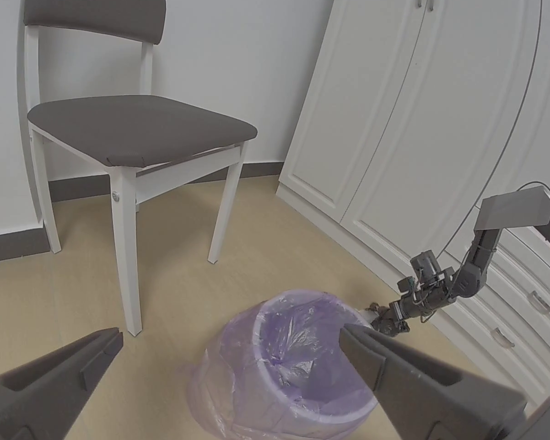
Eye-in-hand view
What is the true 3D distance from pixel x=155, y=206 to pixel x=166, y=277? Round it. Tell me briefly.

The distance from pixel x=155, y=206 to pixel x=166, y=277 is 14 inches.

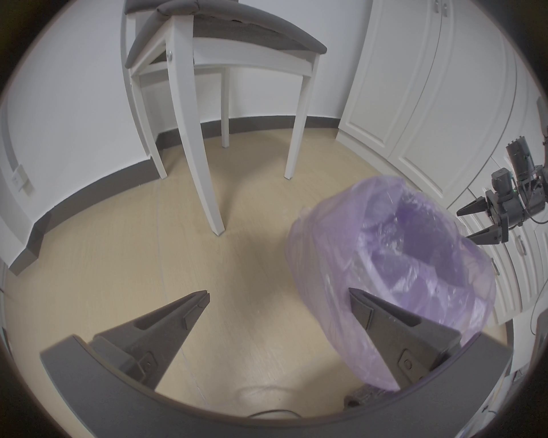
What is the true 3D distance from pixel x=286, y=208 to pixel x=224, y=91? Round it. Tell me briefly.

The distance from pixel x=286, y=208 to pixel x=224, y=91 is 21 inches.

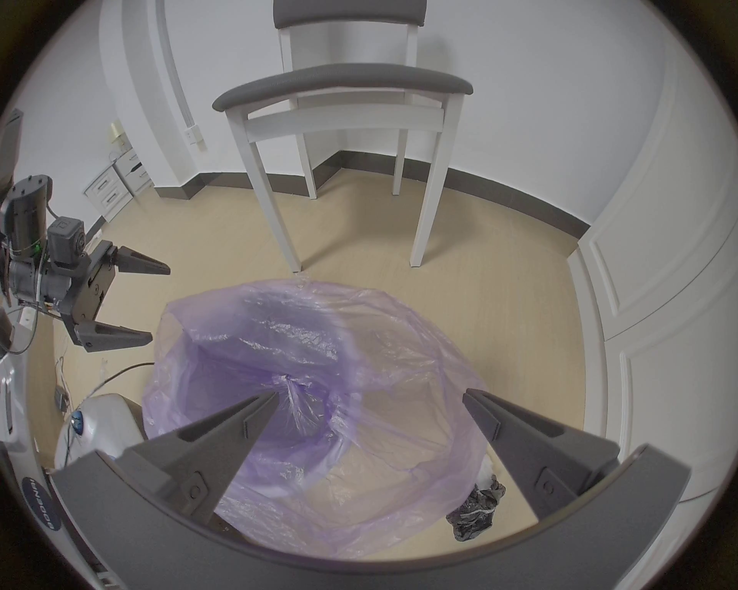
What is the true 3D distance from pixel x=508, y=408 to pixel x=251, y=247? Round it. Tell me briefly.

The distance from pixel x=508, y=408 to pixel x=251, y=247 is 29 inches.

